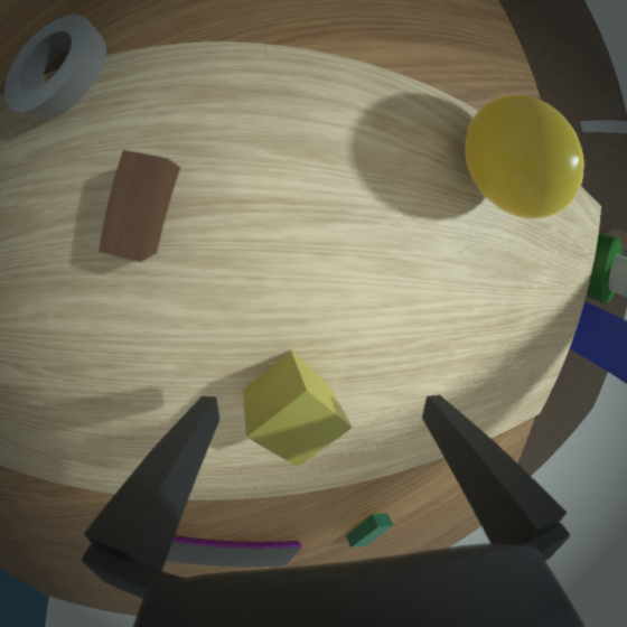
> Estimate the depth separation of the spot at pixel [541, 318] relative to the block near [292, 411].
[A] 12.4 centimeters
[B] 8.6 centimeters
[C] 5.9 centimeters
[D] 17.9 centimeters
B
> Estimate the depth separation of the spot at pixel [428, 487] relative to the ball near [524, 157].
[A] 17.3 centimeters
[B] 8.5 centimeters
A
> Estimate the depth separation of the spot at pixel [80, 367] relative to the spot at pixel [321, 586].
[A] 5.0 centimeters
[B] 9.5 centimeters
B
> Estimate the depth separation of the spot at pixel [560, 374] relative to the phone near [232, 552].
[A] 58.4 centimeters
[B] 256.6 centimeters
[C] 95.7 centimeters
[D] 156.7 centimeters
D
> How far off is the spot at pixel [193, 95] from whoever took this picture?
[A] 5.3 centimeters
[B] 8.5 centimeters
B
